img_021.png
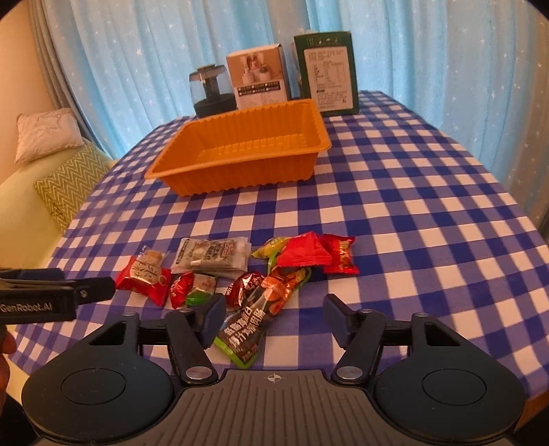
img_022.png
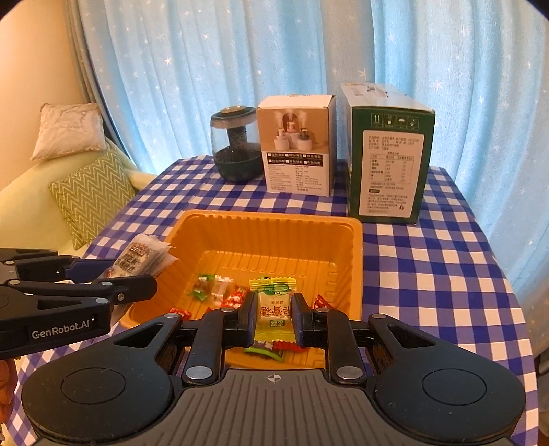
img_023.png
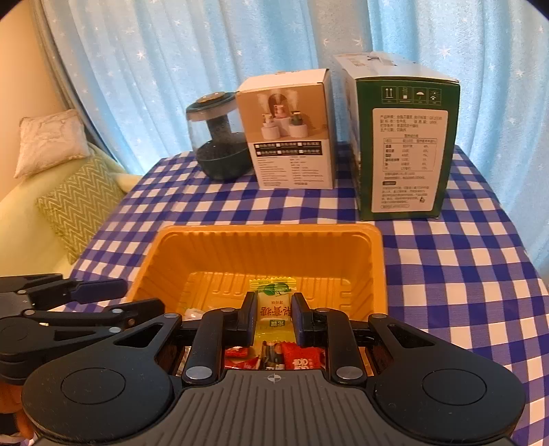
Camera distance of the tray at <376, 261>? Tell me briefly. Maybe 22.8 cm.
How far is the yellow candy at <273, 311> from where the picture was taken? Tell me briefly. About 13.7 cm from the camera.
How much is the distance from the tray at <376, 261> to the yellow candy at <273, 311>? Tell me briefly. Close to 13.4 cm.
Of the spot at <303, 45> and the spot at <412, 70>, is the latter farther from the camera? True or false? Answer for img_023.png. false
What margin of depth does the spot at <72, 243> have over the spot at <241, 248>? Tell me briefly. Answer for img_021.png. Roughly 10.8 cm.
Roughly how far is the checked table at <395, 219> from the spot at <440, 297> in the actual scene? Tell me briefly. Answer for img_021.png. About 11.3 cm, straight-line.
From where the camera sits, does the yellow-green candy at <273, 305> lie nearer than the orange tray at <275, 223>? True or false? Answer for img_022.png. true
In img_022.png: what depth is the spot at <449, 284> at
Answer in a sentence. I'd estimate 30.8 cm.
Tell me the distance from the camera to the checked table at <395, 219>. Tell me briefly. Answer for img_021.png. 28.0 cm.
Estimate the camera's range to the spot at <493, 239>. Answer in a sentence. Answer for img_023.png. It's 27.4 cm away.
